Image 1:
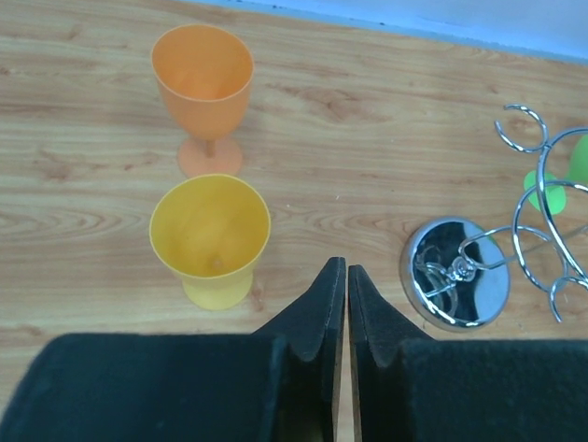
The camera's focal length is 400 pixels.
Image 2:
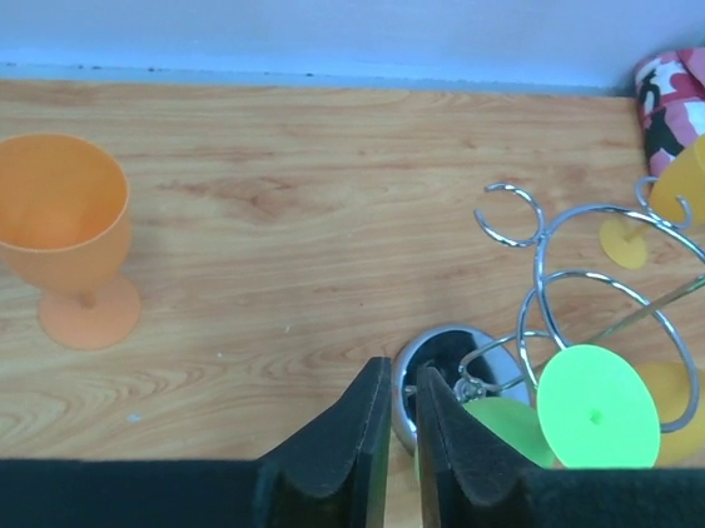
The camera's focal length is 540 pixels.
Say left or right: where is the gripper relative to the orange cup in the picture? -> Right.
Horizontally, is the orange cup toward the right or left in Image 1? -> Left.
